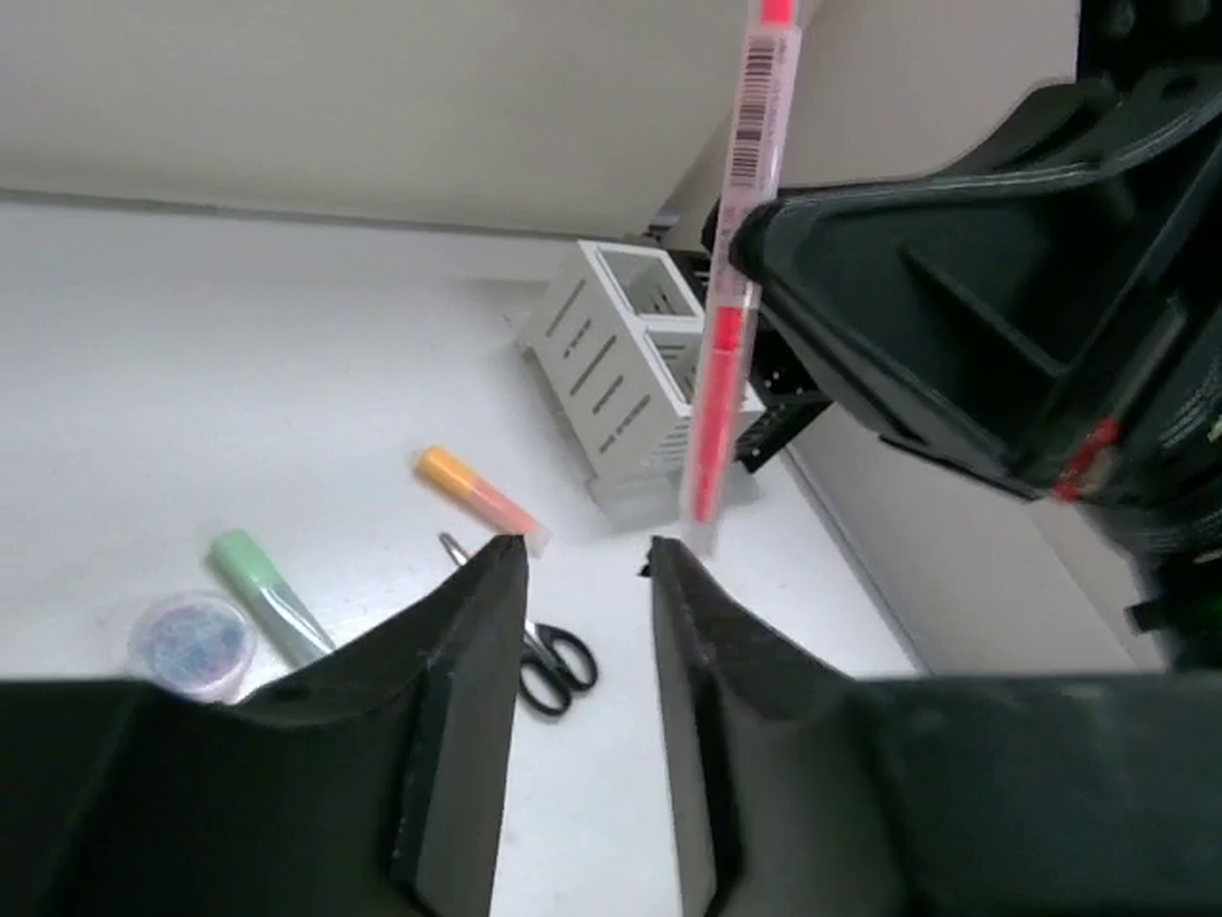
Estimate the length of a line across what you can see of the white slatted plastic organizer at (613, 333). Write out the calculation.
Real size ≈ 20.2 cm
Opposite edges: (593, 473), (622, 245)
Size in the image = √((622 - 593)² + (473 - 245)²) = 230 px
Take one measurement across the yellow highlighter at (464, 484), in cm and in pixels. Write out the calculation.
Real size ≈ 12.0 cm
Opposite edges: (420, 453), (547, 542)
Size in the image = √((547 - 420)² + (542 - 453)²) = 155 px
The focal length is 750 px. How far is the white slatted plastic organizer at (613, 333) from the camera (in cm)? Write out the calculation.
Distance = focal length · real size / size in the image = 750 · 20.2 / 230 = 65.9 cm
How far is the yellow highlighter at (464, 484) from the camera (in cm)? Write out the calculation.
Distance = focal length · real size / size in the image = 750 · 12.0 / 155 = 58.1 cm
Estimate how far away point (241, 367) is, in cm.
54.8
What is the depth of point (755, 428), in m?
0.683
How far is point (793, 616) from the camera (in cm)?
70.0
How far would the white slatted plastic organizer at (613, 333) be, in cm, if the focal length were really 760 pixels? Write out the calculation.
Distance = focal length · real size / size in the image = 760 · 20.2 / 230 = 66.7 cm
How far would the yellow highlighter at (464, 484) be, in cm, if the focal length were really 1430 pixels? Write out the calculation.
Distance = focal length · real size / size in the image = 1430 · 12.0 / 155 = 110.7 cm
